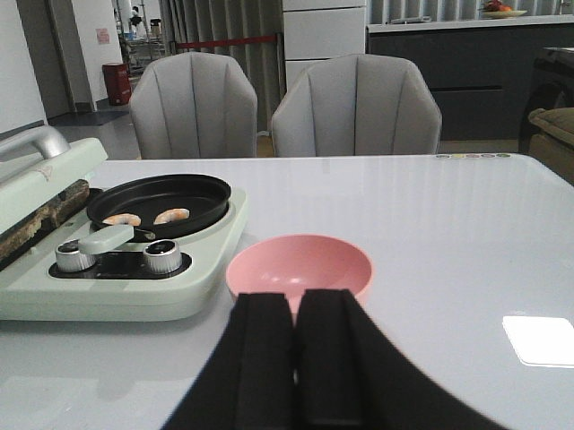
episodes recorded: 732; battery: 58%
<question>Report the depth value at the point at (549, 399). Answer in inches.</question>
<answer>12.6</answer>
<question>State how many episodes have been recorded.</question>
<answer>732 episodes have been recorded.</answer>
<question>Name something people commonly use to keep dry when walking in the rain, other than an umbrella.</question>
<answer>A raincoat</answer>
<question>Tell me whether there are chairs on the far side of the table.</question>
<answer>Yes, there are two grey chairs on the far side of the table.</answer>
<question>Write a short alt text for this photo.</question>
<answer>A pink bowl and a pale green toy-like stove with a black pan sit on a white table, with two grey chairs behind it.</answer>
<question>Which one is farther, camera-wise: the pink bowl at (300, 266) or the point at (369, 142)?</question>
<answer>point at (369, 142)</answer>
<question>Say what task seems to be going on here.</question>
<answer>The gripper seems to be doing a pretend cooking task, perhaps moving food between the pan and the bowl.</answer>
